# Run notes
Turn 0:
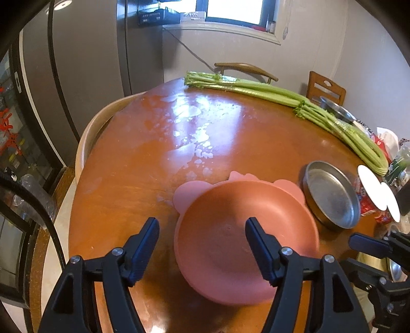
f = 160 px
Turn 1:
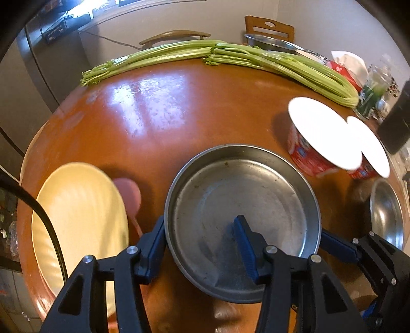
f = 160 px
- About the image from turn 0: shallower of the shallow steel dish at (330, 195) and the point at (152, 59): the shallow steel dish at (330, 195)
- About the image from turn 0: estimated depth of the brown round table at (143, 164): 22 cm
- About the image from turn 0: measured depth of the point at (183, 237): 14 cm
